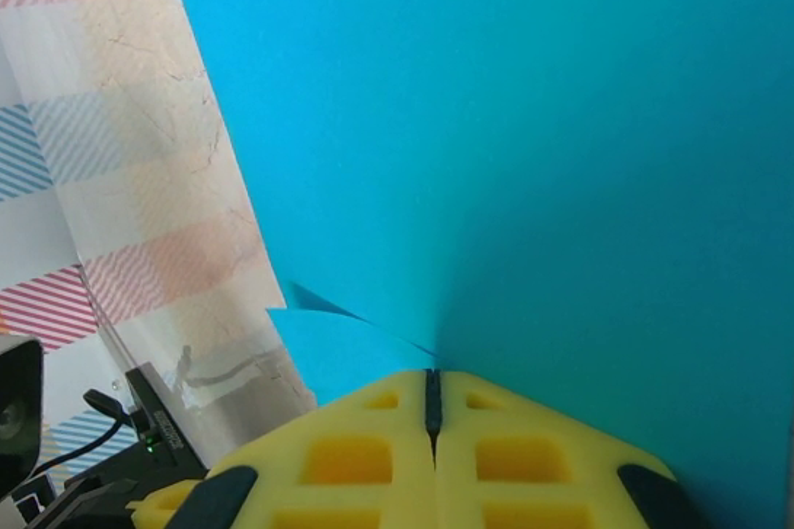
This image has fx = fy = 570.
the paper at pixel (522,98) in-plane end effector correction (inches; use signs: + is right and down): (+0, -2)
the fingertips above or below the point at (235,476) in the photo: above
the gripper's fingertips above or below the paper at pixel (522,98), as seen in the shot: below
